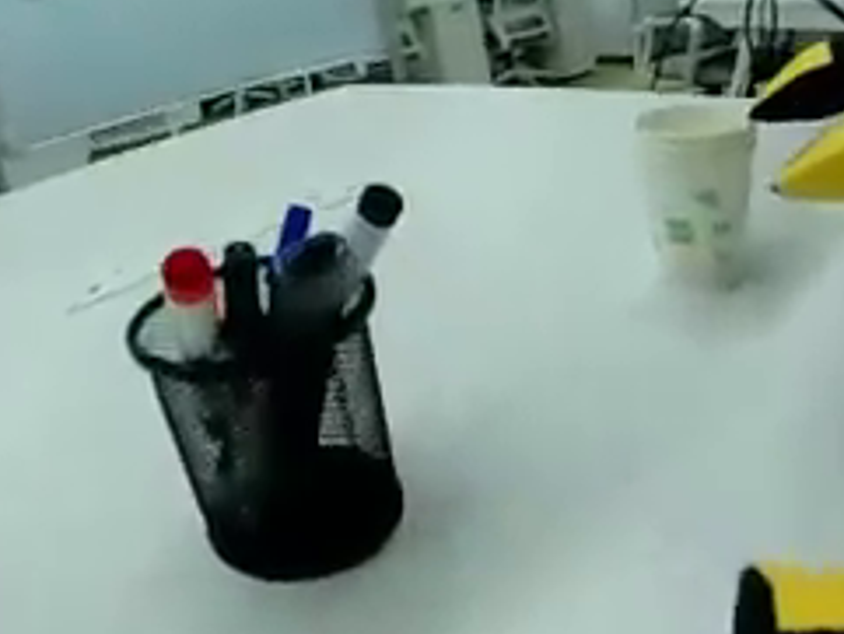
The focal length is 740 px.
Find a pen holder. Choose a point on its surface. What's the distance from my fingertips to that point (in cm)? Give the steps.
Where the fingertips would meet: at (333, 507), depth: about 12.4 cm
Pen holder: at (285, 436), depth: about 23.3 cm
Forward = object depth - fingertip depth = 23.3 - 12.4 = 10.9 cm
Right of the fingertips: about -1.8 cm
Down from the fingertips: about 1.9 cm
Straight-line distance = sqrt(forward^2 + right^2 + down^2) = sqrt(10.9^2 + (-1.8)^2 + 1.9^2) = 11.2 cm
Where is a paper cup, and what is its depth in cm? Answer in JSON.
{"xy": [695, 148], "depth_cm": 35.9}
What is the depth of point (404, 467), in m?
0.31
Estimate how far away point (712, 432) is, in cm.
27.7
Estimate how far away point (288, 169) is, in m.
0.85
